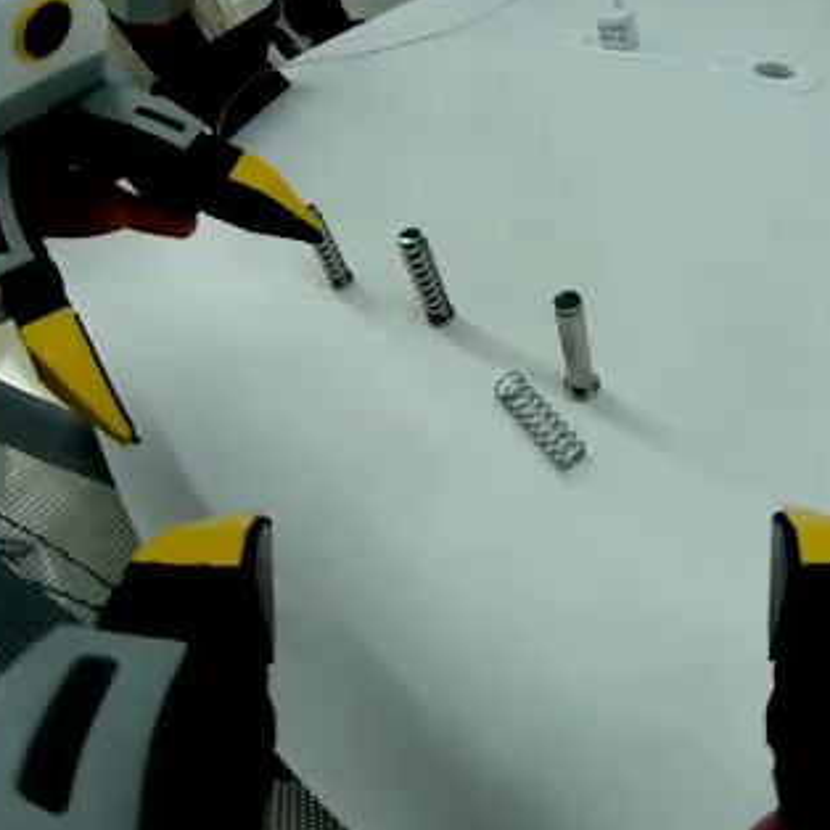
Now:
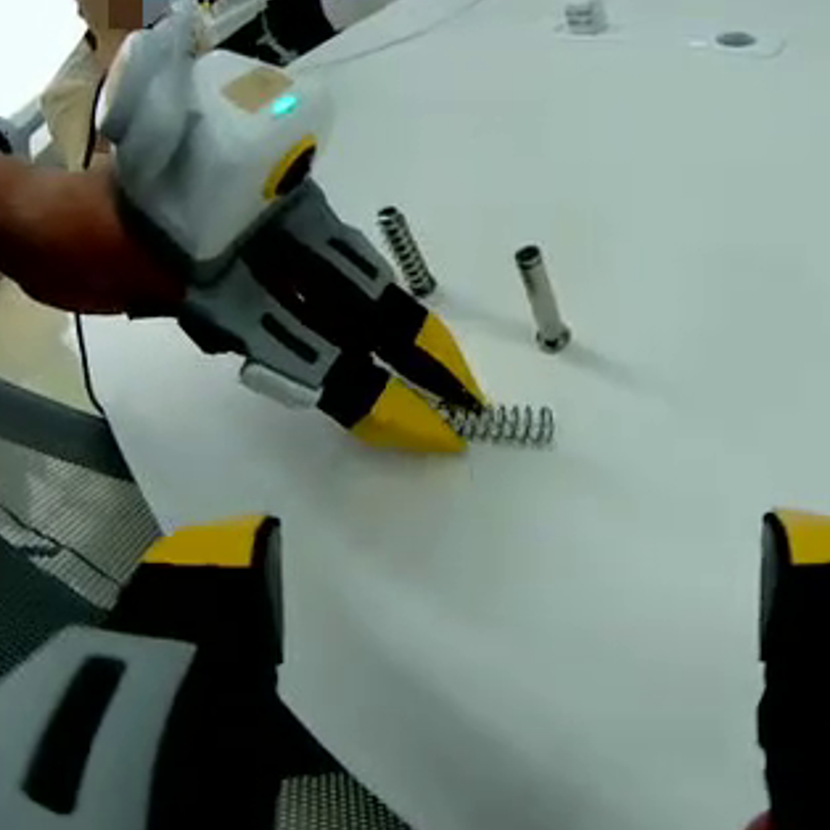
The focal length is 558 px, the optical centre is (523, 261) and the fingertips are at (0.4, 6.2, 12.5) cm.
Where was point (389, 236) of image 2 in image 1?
[410, 260]
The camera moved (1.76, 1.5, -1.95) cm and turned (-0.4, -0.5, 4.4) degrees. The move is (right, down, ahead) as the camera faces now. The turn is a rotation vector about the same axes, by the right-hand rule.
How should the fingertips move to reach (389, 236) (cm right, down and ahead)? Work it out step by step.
In image 1: (410, 260)
Lens distortion: small
Without the rotation = (410, 260) rotated by (0.4, 0.5, -4.4) degrees = (415, 265)
Disparity in y = 265 − 236 = 29 px
Pixels from centre = 265 − 261 = 4 px
Depth = (focal length × move down − pixels from centre × move ahead) / disparity = (558 × 1.5 − 4 × (-1.95)) / 29 = (837 − (-7.8)) / 29 = 844.8 / 29 = 29.1 cm
Right of the camera = (x − centre x) × depth / focal length = (389 − 523) × 29.1 / 558 = -7.0 cm
Down from the camera = (y − centre y) × depth / focal length = (236 − 261) × 29.1 / 558 = -1.3 cm
Offset = (right, down, depth) − fingertips = (-7.0, -1.3, 29.1) − (0.4, 6.2, 12.5) = (-7.4, -7.5, 16.6) cm
Between the fingers? no
